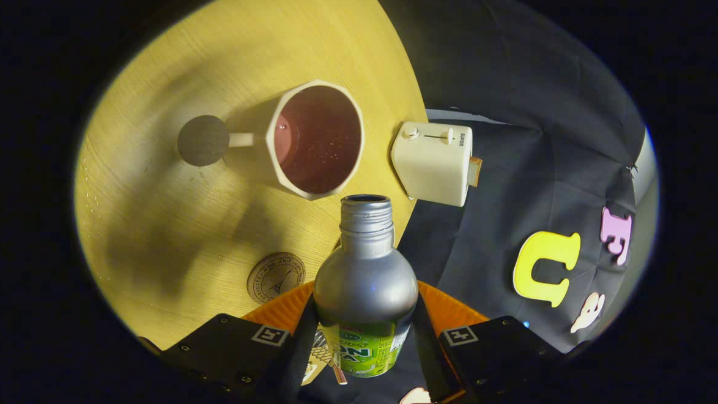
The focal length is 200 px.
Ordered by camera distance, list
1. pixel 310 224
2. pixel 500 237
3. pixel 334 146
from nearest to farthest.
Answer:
1. pixel 334 146
2. pixel 310 224
3. pixel 500 237

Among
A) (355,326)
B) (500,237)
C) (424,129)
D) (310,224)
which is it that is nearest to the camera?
(355,326)

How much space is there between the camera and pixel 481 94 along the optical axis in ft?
2.03

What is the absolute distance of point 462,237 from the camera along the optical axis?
23.79 inches

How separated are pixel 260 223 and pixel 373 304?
16.7 cm

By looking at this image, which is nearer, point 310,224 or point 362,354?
point 362,354

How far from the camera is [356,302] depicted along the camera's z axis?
89 mm

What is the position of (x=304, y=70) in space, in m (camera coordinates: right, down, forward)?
(-0.071, -0.190, 0.195)

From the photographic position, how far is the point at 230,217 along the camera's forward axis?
17.1 centimetres

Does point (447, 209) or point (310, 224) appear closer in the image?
point (310, 224)

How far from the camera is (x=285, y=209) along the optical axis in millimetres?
230

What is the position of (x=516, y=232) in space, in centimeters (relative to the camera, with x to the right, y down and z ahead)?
(54.9, 12.2, 53.5)

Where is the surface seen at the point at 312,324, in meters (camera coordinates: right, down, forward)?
(-0.030, 0.084, 0.098)

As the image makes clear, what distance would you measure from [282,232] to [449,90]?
89.7 centimetres

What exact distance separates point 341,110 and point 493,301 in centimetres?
72.1

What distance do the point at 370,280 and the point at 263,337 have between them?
0.06 m

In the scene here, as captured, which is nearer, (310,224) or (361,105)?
(310,224)

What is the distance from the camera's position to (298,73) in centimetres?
18.9

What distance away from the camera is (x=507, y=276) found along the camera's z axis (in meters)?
0.49

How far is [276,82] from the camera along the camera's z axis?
0.559 ft

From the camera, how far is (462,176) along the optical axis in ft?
1.14

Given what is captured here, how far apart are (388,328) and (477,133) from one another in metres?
0.96

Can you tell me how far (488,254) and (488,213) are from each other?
0.17 metres
